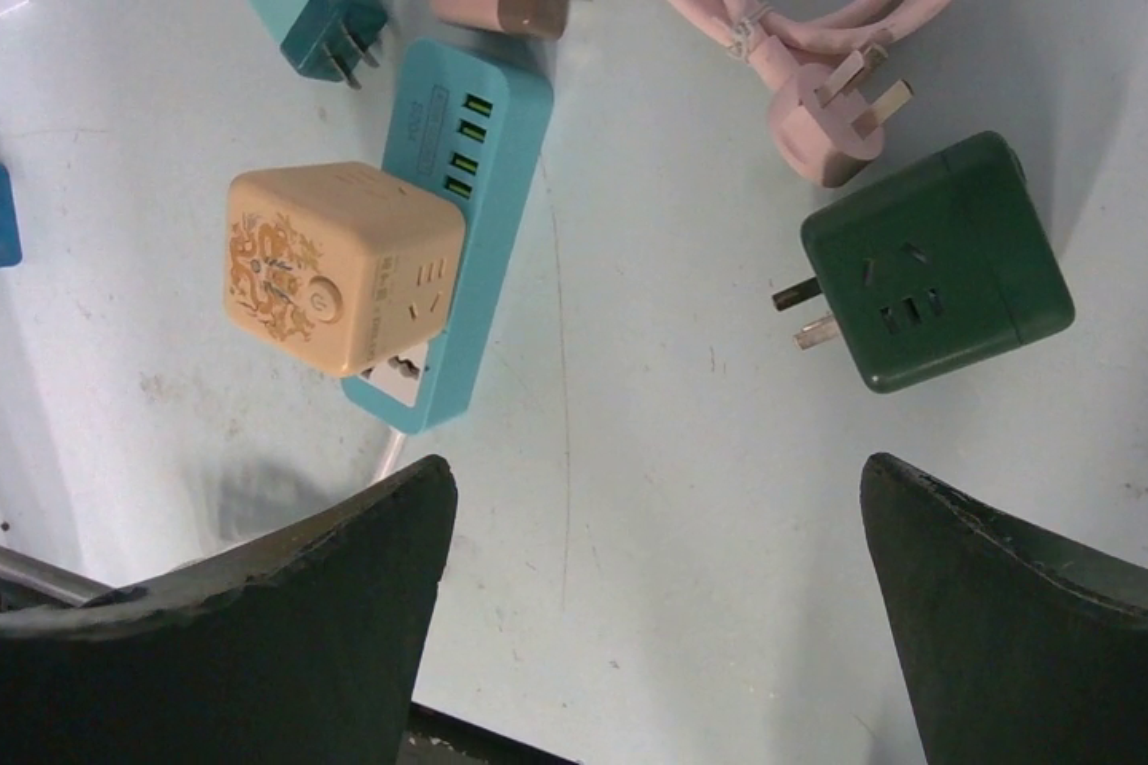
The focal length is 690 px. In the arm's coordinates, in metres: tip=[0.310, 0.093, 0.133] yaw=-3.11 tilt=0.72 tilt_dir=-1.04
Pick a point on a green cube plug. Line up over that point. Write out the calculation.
Green cube plug: pixel (939, 287)
Spot straight below the gripper: (787, 349)
Error right in the image ≈ 0.053 m
Error up in the image ≈ 0.032 m
Image right, in the arm's axes = (cos(yaw), sin(yaw)) = (cos(-3.11), sin(-3.11)) = (-1.000, -0.032)
Image up, in the arm's axes = (-sin(yaw), cos(yaw)) = (0.032, -1.000)
Move = error right × image right + error up × image up = 0.053 × (-1.000, -0.032) + 0.032 × (0.032, -1.000) = (-0.052, -0.034) m
Target = tip + move = (0.310, 0.093) + (-0.052, -0.034) = (0.258, 0.059) m
Length of the move = √((-0.052)² + (-0.034)²) = 0.062 m
Lined up to begin with (within 0.02 m)? 0.062 ≥ 0.02, so no
